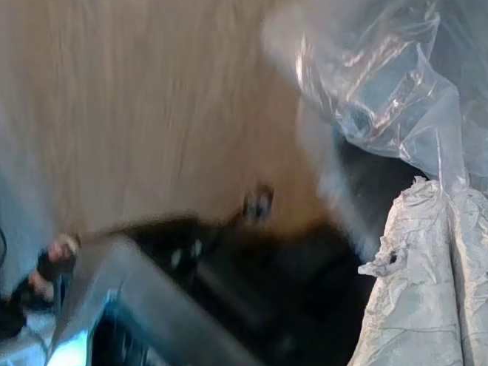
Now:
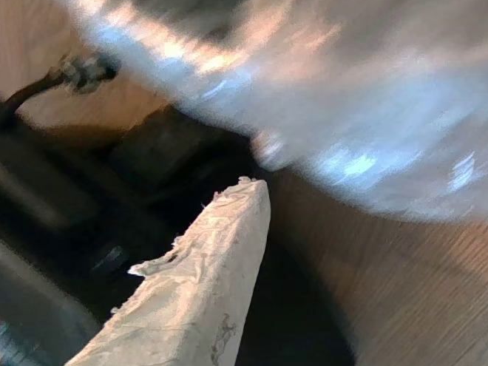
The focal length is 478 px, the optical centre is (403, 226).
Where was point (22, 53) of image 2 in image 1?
[180, 174]
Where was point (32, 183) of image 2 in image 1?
[237, 304]
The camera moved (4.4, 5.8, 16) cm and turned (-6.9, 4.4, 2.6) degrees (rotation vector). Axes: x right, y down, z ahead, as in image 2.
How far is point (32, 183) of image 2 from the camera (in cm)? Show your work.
Match in image 1: (237, 304)
Lens distortion: small
With the camera's turn undone = (237, 304) rotated by (6.9, -4.4, -2.6) degrees = (200, 256)
Parallax in x = 200 - 32 = 168 px
Pixels from centre = 200 - 403 = -203 px
Depth = (focal length × move right - pixels from centre × move ahead) / parallax = (478 × 4.4 - (-203) × 16) / 168 = (2103.2 - (-3248)) / 168 = 5351.2 / 168 = 31.9 cm
